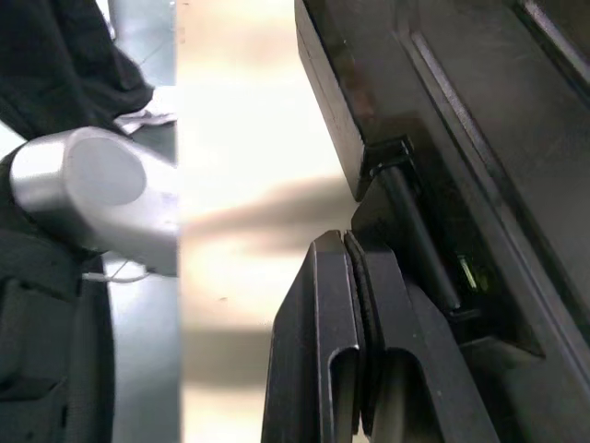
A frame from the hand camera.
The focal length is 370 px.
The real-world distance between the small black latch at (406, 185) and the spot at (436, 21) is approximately 4.3 cm.
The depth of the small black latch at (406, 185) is 7.9 cm.
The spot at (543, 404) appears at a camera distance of 6.2 cm.
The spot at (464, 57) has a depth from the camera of 8.5 cm.
